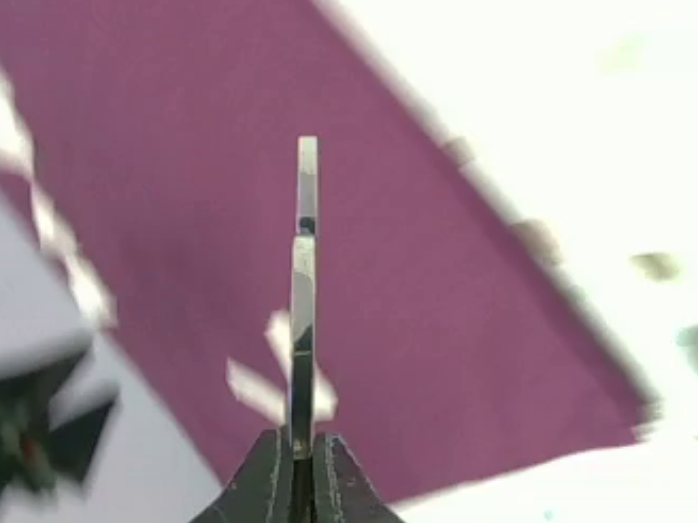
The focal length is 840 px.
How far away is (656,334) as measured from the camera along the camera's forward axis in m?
0.273

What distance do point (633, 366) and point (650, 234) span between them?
0.057m

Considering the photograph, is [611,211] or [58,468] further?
[58,468]

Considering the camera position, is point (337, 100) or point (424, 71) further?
point (337, 100)

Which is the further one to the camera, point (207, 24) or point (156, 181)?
point (156, 181)

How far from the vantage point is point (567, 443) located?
337mm

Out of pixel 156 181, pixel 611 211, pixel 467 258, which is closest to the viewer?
pixel 611 211

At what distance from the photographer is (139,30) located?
1.359ft

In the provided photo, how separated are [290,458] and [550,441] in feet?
0.791

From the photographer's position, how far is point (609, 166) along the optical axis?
0.822 feet

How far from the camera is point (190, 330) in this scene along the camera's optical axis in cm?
62.2

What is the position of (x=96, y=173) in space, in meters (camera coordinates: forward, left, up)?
(0.579, 0.174, 0.060)

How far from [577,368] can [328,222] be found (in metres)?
0.132

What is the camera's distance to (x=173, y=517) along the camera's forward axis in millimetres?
858

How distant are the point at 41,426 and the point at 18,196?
0.996 feet

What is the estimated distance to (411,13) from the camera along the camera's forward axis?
0.276m

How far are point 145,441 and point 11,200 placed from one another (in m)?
0.282

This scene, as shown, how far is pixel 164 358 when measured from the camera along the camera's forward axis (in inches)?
28.33

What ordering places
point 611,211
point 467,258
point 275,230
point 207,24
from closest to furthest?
point 611,211 < point 467,258 < point 207,24 < point 275,230

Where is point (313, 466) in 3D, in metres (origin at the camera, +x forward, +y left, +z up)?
(0.122, 0.005, -0.031)

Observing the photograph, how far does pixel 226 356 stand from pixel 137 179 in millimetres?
141

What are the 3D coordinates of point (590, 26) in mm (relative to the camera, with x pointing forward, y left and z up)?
(231, -64, 62)

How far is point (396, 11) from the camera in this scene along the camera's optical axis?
280 mm
